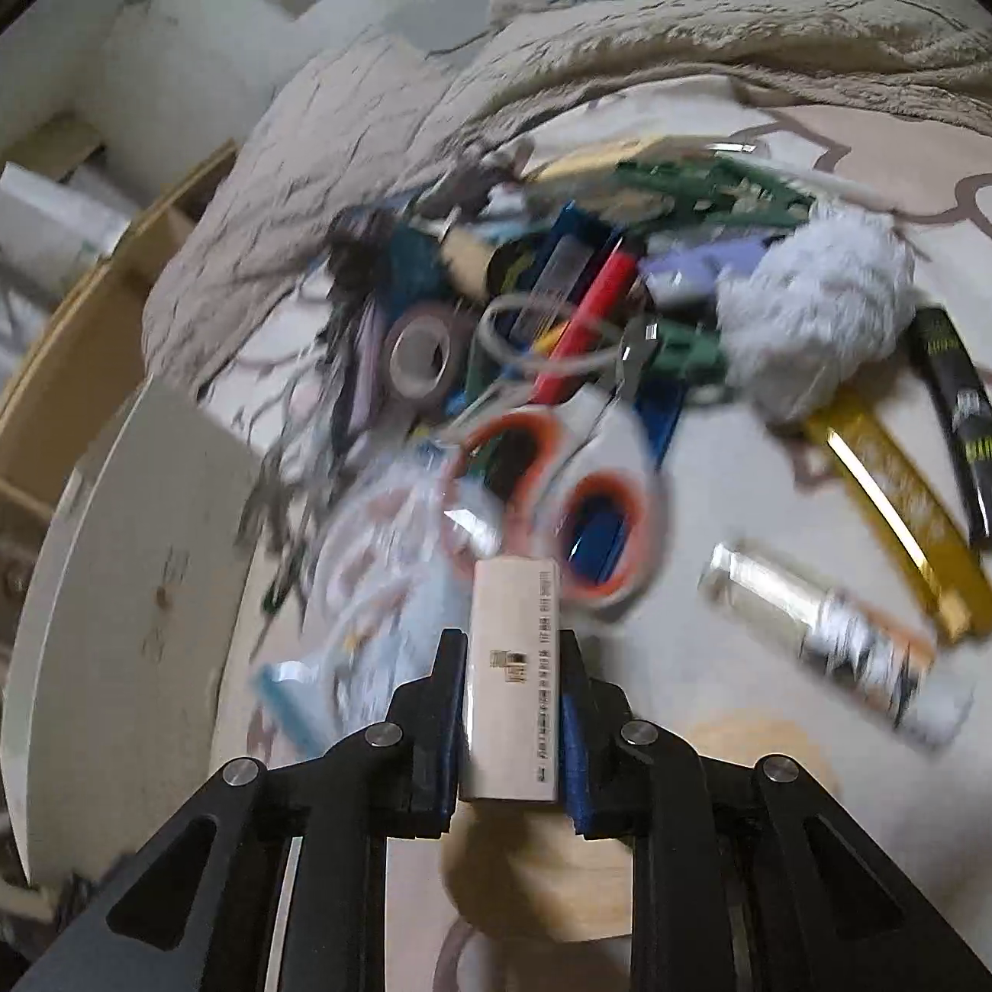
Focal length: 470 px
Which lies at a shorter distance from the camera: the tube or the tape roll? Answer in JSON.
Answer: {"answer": "tube"}
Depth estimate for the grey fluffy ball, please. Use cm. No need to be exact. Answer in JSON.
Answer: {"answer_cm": 8}
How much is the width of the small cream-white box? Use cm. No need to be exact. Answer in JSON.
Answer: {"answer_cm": 2}
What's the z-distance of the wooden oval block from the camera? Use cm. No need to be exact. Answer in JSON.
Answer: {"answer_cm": 9}
